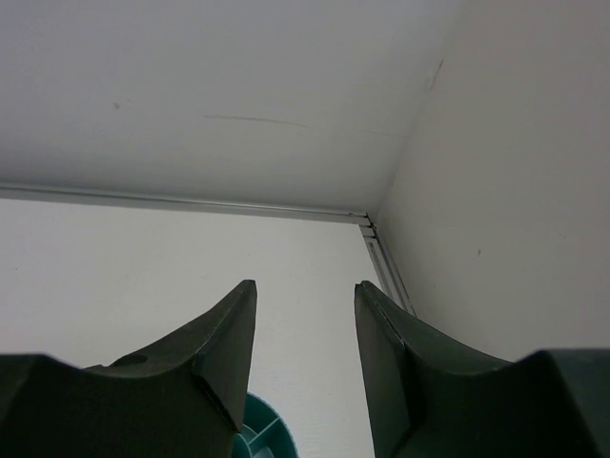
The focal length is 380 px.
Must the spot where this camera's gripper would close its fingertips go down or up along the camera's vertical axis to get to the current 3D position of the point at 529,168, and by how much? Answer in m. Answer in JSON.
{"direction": "up", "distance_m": 0.097}

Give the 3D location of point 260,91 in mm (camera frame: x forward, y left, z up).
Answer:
(593, 81, 226)

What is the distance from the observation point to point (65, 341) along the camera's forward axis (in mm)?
432

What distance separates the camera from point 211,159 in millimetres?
658

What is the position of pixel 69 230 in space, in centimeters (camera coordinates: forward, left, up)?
(54.8, 35.9, 0.5)

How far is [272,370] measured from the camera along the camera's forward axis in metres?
0.469

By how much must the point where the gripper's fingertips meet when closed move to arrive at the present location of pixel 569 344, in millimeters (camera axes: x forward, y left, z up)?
(221, -260, -89)

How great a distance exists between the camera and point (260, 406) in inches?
13.52

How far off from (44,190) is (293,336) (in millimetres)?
476

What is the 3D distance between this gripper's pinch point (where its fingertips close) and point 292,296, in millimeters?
419

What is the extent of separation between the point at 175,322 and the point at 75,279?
148 mm

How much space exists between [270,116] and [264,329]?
13.56 inches

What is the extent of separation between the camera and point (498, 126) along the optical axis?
47.8 centimetres

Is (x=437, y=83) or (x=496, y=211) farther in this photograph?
(x=437, y=83)

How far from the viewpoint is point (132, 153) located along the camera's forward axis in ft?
2.044

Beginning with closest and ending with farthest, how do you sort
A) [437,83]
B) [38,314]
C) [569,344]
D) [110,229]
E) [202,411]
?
[202,411]
[569,344]
[38,314]
[110,229]
[437,83]

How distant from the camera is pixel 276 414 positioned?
1.107ft

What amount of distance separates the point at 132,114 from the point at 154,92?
5.4cm

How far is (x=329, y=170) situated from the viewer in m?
0.713

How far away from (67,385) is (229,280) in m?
0.528

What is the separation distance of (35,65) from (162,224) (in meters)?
0.275

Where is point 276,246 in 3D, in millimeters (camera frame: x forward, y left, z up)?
(628, 59, -21)

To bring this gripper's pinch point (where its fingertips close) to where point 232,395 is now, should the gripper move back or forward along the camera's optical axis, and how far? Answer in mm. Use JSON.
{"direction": "back", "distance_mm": 50}

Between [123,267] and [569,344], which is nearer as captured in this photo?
[569,344]

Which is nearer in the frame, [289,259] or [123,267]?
[123,267]

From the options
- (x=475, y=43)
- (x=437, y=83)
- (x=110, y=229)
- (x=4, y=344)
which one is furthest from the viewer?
(x=437, y=83)

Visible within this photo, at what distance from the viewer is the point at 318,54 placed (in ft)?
1.866
